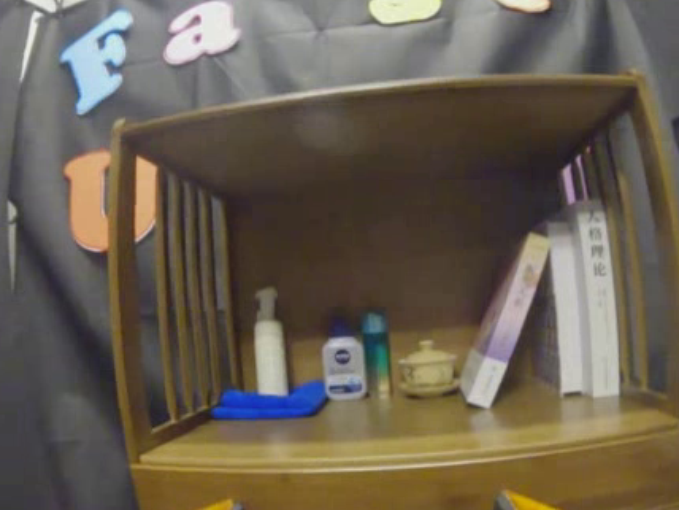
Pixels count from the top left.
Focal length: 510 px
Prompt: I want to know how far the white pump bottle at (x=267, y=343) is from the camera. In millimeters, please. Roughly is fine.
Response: 748

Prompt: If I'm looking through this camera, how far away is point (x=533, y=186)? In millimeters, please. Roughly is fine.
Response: 774

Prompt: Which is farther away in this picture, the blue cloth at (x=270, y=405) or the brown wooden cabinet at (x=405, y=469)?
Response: blue cloth

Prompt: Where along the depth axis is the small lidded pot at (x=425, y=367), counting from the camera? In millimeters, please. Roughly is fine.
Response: 674

